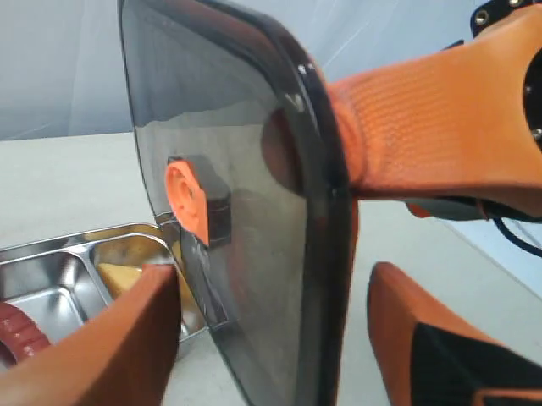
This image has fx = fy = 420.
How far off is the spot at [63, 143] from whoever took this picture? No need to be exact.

64 centimetres.

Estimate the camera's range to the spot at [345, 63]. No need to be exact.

100 centimetres.

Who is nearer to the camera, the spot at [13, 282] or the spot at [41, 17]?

The spot at [13, 282].

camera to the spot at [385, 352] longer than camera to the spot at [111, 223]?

No.

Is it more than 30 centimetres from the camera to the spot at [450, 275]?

Yes.

